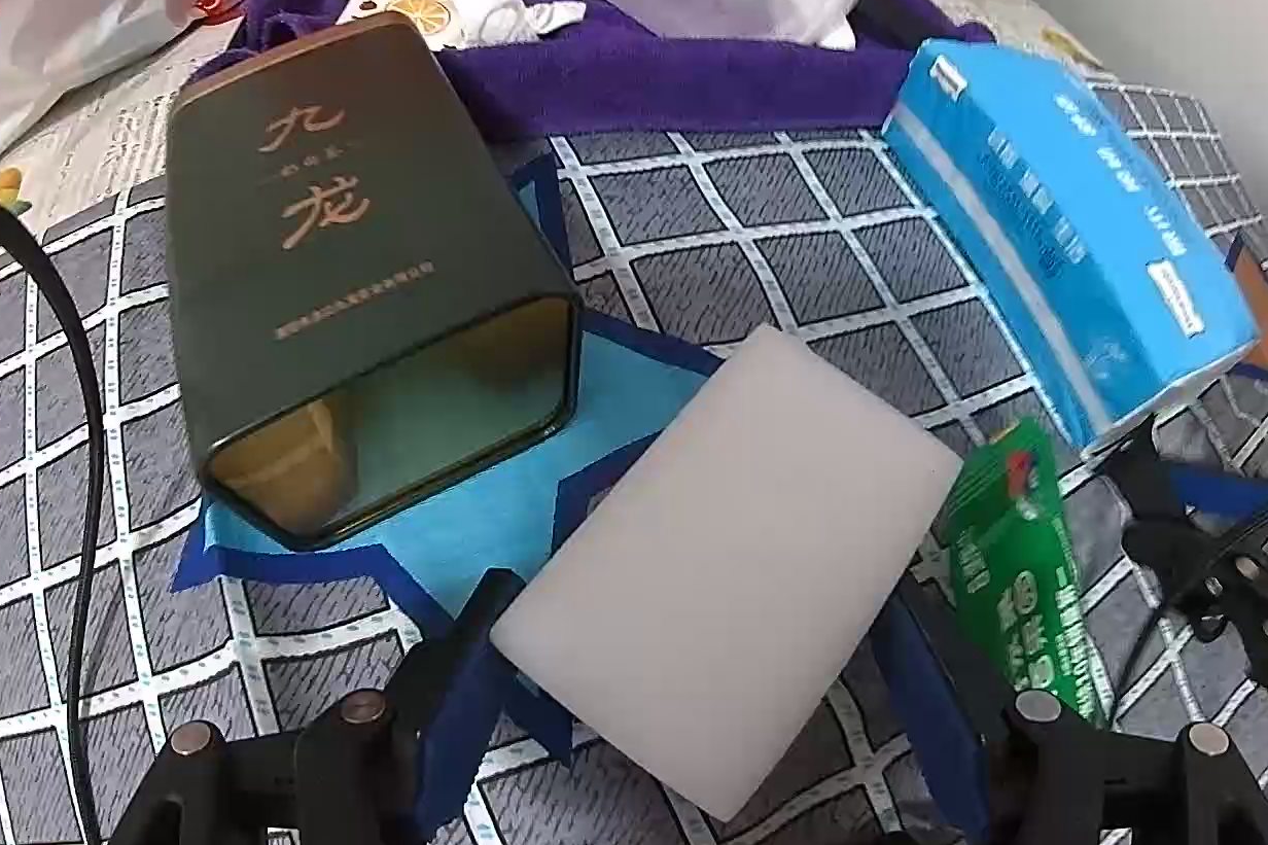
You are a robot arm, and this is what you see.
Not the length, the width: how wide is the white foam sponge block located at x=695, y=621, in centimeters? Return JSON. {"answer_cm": 5}
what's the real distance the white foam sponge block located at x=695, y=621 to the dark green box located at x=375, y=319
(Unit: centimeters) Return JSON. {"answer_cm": 7}
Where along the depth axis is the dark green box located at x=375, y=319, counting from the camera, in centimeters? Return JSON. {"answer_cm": 10}
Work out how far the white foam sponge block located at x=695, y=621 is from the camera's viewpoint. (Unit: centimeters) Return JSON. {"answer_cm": 10}
